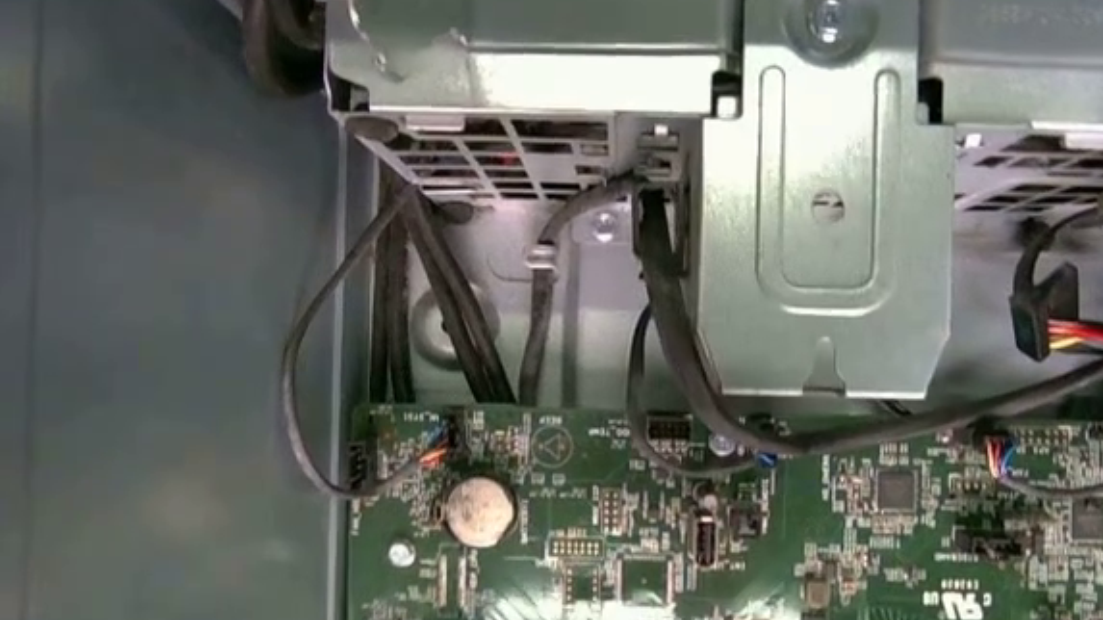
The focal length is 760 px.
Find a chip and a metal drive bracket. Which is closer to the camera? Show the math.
Chip: pixel (896, 484), depth ≈ 22.5 cm
Metal drive bracket: pixel (822, 201), depth ≈ 14.4 cm
Depths: 14.4 < 22.5
Answer: metal drive bracket
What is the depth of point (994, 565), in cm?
22.5
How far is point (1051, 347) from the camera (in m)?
0.20
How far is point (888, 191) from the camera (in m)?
0.14
